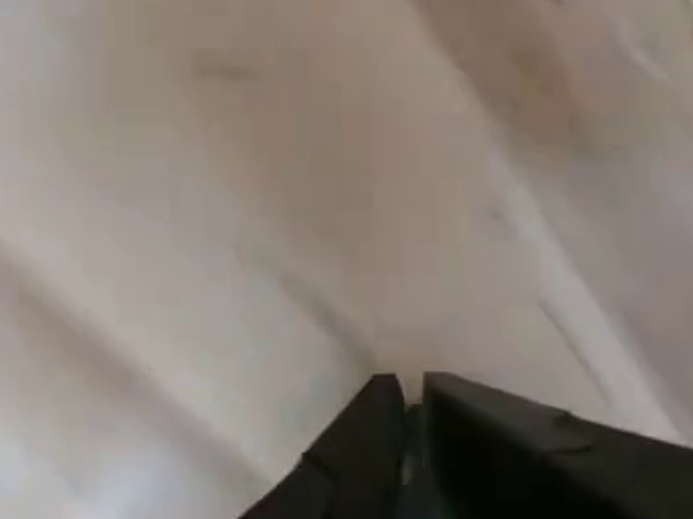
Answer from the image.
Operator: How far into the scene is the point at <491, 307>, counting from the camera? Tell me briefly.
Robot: Seen from the camera, the point at <491, 307> lies at a depth of 12.7 centimetres.
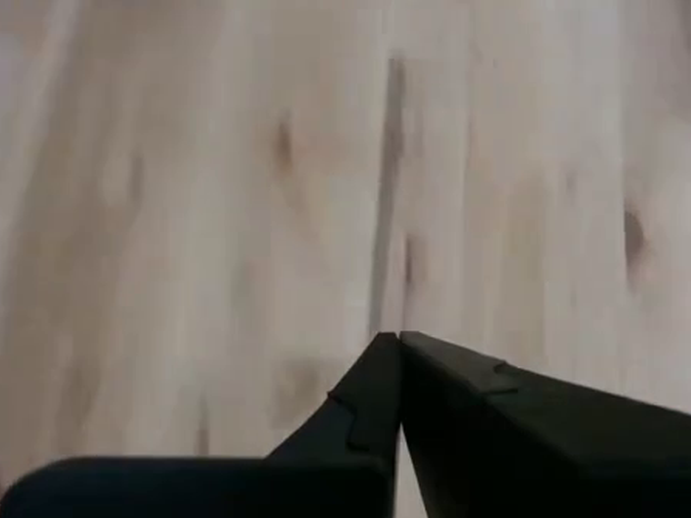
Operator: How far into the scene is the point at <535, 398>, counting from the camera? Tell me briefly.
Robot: Seen from the camera, the point at <535, 398> lies at a depth of 6.1 centimetres.
